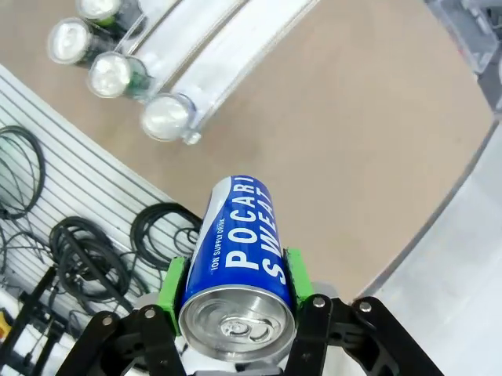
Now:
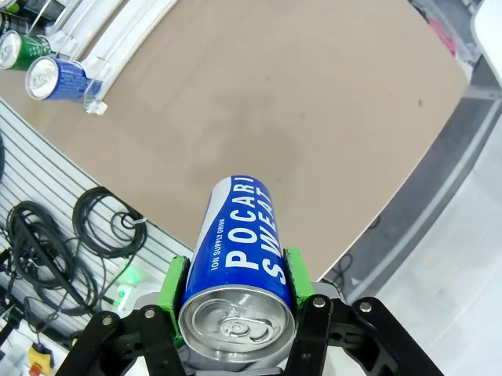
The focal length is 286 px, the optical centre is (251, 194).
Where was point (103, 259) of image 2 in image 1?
[160, 271]
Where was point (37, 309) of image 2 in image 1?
[79, 320]
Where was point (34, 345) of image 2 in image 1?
hidden
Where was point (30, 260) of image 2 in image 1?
[77, 275]
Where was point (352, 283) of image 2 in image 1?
hidden
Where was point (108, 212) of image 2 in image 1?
[172, 228]
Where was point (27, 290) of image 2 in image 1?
[69, 304]
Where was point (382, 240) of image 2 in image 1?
hidden
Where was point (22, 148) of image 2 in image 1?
[69, 161]
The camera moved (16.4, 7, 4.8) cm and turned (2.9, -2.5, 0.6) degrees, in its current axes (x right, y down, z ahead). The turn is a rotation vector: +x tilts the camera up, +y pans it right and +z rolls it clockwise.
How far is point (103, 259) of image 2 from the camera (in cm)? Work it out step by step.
Same point in image 1: (160, 271)
Lens distortion: too large to triangulate
Depth by eye ≈ 61.3 cm
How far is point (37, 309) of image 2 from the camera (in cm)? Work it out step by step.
Same point in image 1: (79, 320)
Lens distortion: too large to triangulate
Depth by eye ≈ 63.0 cm
